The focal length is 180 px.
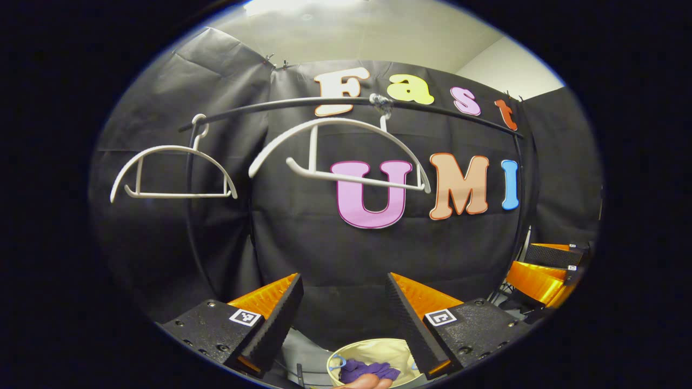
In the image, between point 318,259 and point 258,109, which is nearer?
point 258,109

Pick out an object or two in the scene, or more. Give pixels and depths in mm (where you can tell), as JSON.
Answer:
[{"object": "cream laundry hamper", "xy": [372, 348]}, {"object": "dark curved rail", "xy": [346, 100], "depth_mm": 250}]

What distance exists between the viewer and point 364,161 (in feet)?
2.158

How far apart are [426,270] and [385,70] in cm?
110.2

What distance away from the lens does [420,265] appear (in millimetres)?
627

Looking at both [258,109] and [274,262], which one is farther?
[274,262]

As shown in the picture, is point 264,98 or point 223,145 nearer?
point 223,145

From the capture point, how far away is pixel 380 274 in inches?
24.80

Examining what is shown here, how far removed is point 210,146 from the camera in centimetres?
40.0

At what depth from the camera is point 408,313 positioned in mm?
75

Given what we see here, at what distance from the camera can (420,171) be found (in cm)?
40.3

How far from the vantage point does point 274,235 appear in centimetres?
63.9

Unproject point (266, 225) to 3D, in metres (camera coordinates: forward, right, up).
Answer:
(0.639, -0.318, -0.125)

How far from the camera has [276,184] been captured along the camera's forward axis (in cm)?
64.3

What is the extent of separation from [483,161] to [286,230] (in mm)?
914

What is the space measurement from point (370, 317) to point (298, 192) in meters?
0.711

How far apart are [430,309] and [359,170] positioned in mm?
617

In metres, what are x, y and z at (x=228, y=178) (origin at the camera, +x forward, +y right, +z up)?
(0.378, -0.307, 0.059)
